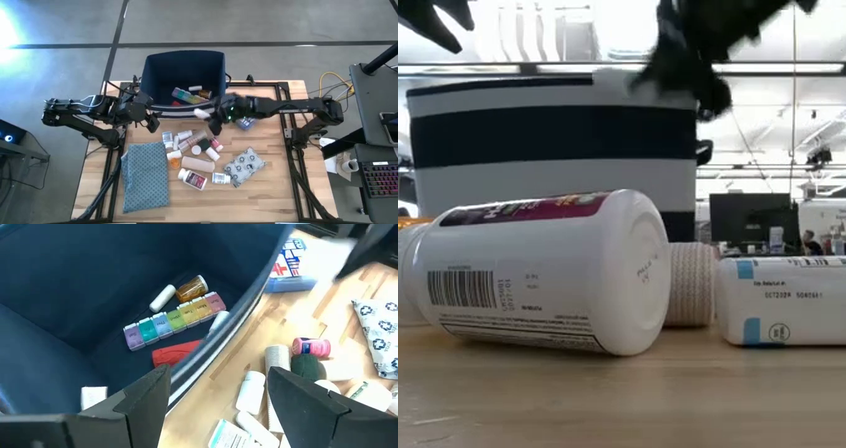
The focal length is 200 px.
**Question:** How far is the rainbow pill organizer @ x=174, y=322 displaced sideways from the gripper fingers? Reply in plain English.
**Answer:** Maybe 0.068 meters to the left.

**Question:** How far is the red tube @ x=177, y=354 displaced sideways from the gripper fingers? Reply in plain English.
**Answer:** Maybe 0.056 meters to the left.

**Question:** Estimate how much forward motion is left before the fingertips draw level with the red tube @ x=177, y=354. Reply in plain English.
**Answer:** 0.259 meters more.

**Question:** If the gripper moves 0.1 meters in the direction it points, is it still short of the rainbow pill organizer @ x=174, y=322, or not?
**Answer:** yes

